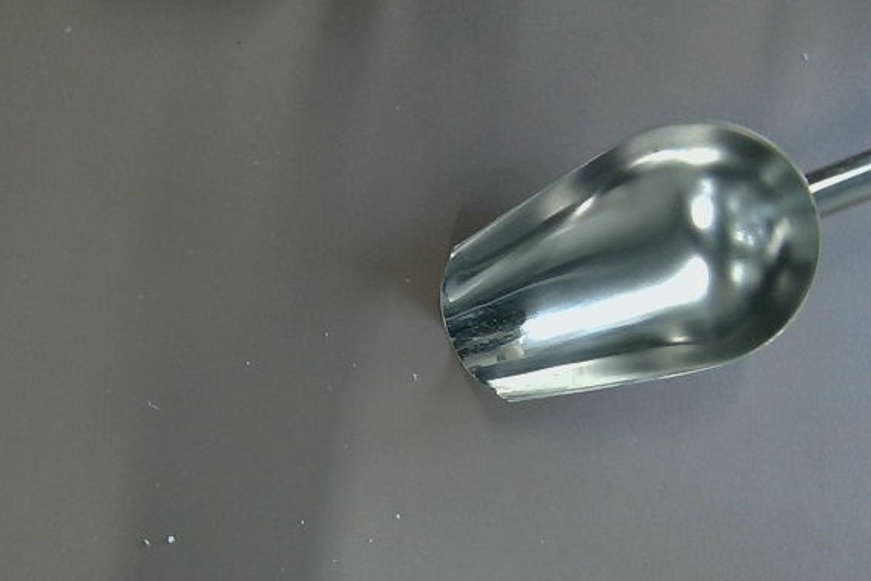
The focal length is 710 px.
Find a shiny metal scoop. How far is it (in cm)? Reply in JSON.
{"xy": [661, 262], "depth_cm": 29.1}
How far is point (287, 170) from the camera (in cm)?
31.8
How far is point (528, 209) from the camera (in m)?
0.293
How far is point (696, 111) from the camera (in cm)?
31.6
